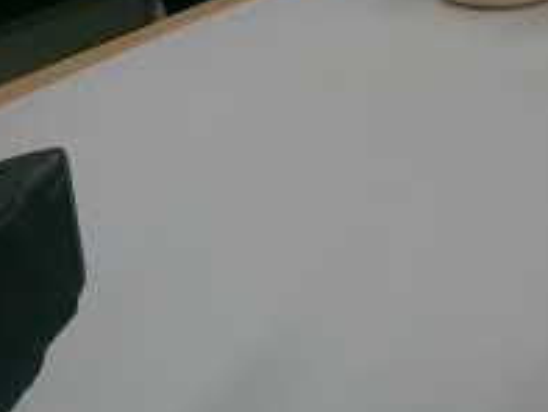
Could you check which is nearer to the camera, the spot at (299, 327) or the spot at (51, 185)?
the spot at (51, 185)

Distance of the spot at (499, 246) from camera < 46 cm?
yes

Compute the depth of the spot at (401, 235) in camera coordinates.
about 24.5 cm

